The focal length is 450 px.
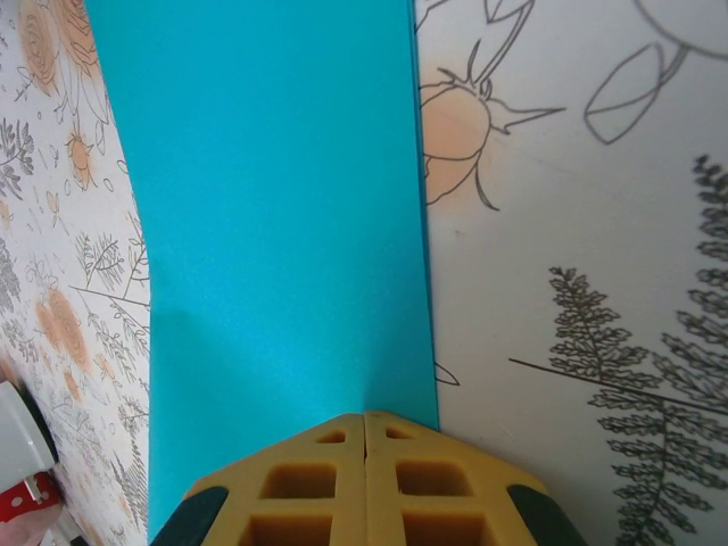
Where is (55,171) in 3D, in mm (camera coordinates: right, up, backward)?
(-120, 39, -172)

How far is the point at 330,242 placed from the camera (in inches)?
3.25

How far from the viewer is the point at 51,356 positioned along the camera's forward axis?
279 millimetres

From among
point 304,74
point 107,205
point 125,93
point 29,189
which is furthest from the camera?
point 29,189

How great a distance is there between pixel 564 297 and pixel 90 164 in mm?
152

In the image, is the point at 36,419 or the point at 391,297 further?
the point at 36,419

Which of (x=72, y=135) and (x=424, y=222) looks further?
(x=72, y=135)

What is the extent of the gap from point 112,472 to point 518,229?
0.981 feet

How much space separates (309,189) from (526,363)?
4.7 cm

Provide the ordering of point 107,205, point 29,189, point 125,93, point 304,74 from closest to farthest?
point 304,74, point 125,93, point 107,205, point 29,189

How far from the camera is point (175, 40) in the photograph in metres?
0.095

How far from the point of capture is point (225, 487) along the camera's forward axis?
0.064m

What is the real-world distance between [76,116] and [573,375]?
160mm

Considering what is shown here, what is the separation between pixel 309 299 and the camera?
9.1cm

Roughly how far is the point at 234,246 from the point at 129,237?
63 mm

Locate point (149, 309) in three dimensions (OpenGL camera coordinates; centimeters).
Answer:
(-7.3, -1.3, -15.2)

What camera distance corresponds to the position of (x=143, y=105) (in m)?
0.111

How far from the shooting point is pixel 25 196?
209mm

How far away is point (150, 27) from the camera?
3.90 inches

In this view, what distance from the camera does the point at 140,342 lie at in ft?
0.551

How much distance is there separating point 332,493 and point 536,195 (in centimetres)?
5.6

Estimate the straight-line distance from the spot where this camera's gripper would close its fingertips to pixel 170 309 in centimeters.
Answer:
7.5

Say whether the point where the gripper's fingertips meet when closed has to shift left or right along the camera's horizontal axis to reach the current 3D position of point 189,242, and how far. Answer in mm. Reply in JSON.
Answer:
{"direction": "left", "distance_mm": 46}

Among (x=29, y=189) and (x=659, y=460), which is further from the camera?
(x=29, y=189)

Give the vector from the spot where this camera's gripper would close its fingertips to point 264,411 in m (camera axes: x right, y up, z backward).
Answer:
(-0.026, -0.002, -0.021)

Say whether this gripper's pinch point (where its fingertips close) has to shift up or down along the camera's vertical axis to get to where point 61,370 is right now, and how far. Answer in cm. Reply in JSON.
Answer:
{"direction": "down", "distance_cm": 2.6}

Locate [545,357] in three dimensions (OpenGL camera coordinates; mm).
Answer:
(26, -12, -63)
